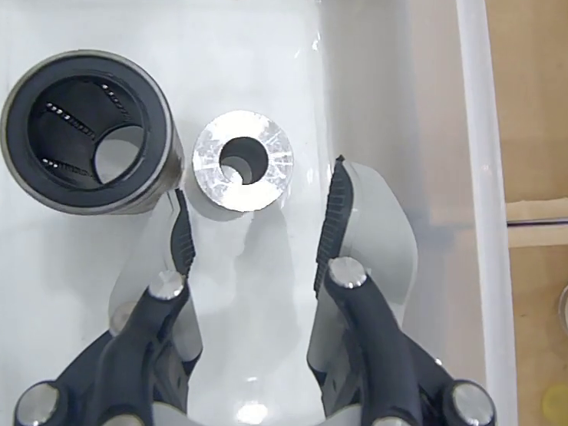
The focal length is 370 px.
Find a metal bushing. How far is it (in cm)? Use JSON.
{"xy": [87, 126], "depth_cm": 14.6}
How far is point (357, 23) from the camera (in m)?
0.172
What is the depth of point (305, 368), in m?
0.190
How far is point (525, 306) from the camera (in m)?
0.210
